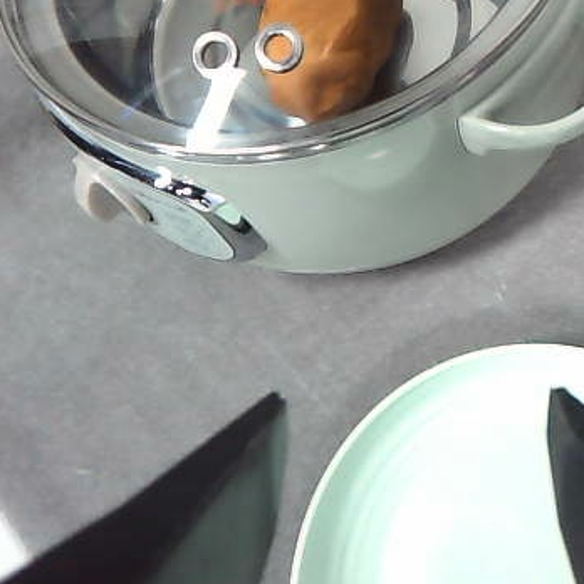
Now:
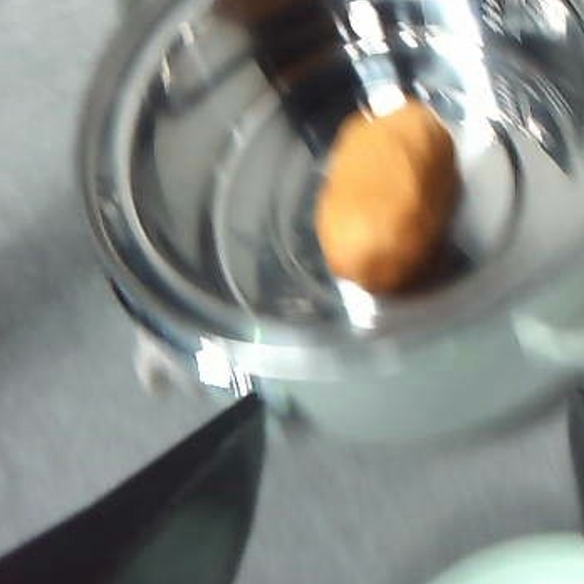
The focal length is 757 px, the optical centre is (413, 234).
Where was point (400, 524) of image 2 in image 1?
[355, 354]
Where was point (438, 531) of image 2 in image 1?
[393, 358]
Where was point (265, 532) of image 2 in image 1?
[222, 371]
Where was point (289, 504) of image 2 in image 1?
[245, 343]
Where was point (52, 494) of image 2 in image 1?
[3, 350]
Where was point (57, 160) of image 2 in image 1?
out of view
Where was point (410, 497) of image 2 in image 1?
[365, 329]
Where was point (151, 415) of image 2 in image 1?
[100, 269]
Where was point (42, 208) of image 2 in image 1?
out of view
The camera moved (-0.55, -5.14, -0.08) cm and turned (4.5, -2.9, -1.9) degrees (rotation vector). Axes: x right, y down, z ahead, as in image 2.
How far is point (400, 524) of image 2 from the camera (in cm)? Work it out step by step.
In image 1: (355, 354)
Lens distortion: small
Corrected for the turn = (355, 354) rotated by (-4.5, 2.9, 1.9) degrees = (388, 414)
Disparity in y = 414 - 524 = -110 px
Pixels from centre = 414 - 234 = 180 px
Depth = (focal length * move down - pixels from centre * move ahead) / disparity = (757 * (-5.14) - 180 * (-0.08)) / (-110) = (-3890.98 - (-14.4)) / (-110) = -3876.58 / (-110) = 35.2 cm
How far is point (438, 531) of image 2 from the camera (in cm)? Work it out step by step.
In image 1: (393, 358)
Lens distortion: small
Corrected for the turn = (393, 358) rotated by (-4.5, 2.9, 1.9) degrees = (426, 420)
Disparity in y = 420 - 531 = -111 px
Pixels from centre = 420 - 234 = 186 px
Depth = (focal length * move down - pixels from centre * move ahead) / disparity = (757 * (-5.14) - 186 * (-0.08)) / (-111) = (-3890.98 - (-14.88)) / (-111) = -3876.1 / (-111) = 34.9 cm
